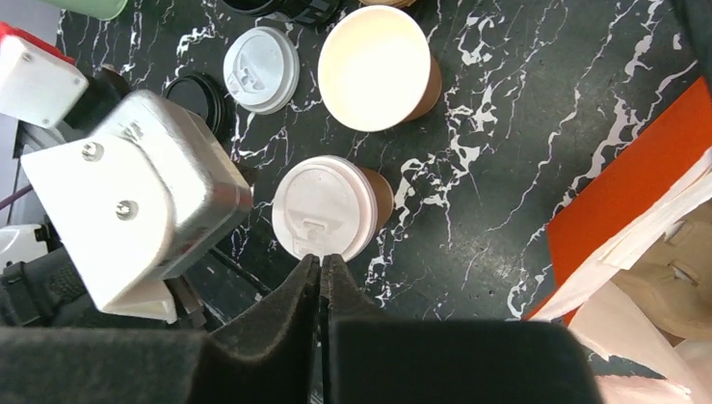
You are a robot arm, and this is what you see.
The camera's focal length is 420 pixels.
Find the depth of point (481,148). (Unit: cm) Number only. -> 37.0
Please report the distance between the lens and the brown pulp carrier located at (702,266). (Unit: cm) Number only. -> 29.9
How far is point (466,267) from me, looking through this camera, in cm? Number only. -> 38.7
Going by depth from the camera, is point (668,22) the nearer one relative to point (374,299)? -> Yes.
Tell me the distance from the viewpoint to point (694,90). (Unit: cm) Number only. -> 28.7
How far into the scene is point (222,38), counting from the camera, in cm? Number only. -> 47.4
